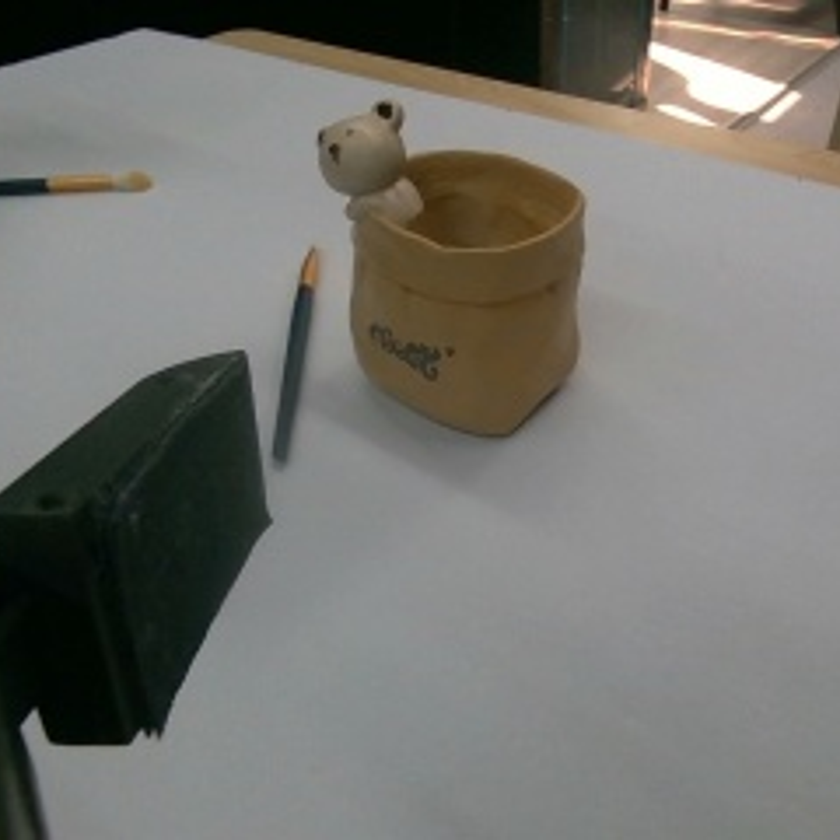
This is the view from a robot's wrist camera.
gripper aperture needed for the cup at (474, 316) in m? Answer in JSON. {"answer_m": 0.077}
